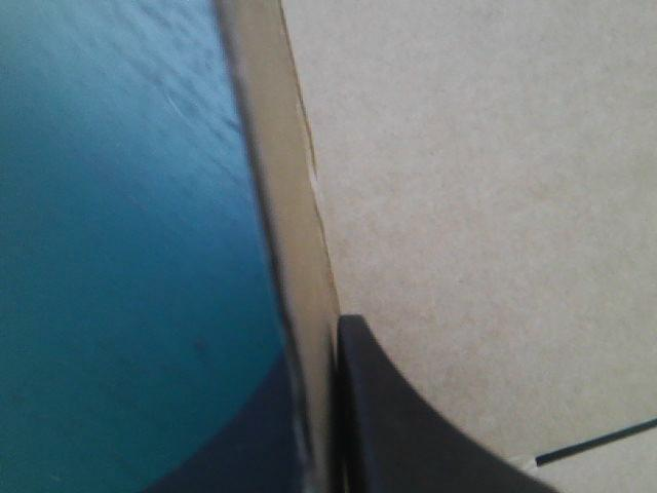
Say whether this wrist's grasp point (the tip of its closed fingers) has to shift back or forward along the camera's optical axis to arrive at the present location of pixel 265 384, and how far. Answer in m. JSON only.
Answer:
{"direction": "back", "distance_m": 0.033}

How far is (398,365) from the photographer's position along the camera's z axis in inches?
8.00

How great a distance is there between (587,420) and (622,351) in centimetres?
3.0

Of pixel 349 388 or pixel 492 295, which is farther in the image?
pixel 492 295

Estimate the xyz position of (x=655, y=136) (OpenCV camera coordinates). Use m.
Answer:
(0.132, -0.034, 0.204)

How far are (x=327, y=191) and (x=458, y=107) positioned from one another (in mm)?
63

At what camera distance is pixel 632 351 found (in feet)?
0.659

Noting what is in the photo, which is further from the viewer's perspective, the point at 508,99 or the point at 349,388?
the point at 508,99

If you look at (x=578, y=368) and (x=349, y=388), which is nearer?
(x=349, y=388)

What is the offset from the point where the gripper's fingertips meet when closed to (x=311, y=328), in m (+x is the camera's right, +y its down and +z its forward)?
(-0.004, -0.009, -0.011)

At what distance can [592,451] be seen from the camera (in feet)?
0.655

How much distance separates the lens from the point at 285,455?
0.067 metres

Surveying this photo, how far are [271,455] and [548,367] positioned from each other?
167mm

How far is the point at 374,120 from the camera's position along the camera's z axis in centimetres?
20.6

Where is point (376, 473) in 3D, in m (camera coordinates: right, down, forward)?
(0.006, 0.030, 0.061)

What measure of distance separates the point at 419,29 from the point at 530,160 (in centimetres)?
6.9

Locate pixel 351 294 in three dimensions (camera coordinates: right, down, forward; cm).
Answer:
(1.1, 3.0, 20.5)

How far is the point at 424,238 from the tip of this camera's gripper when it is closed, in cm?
9.6

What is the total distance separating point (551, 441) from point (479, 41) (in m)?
0.161

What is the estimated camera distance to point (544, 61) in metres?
0.206

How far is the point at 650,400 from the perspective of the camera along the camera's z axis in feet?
0.656

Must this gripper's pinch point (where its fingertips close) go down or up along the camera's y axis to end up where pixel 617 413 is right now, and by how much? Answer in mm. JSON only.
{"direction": "down", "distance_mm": 44}

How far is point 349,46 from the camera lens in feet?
0.677

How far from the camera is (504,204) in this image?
0.670ft
